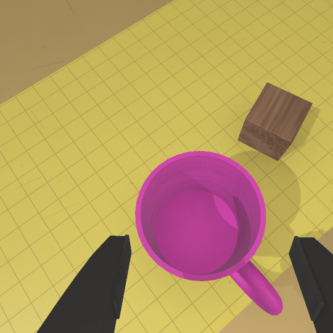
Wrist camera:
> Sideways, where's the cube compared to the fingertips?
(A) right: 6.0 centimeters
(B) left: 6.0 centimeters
(A) right: 6.0 centimeters
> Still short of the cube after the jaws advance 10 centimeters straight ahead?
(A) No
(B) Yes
(B) Yes
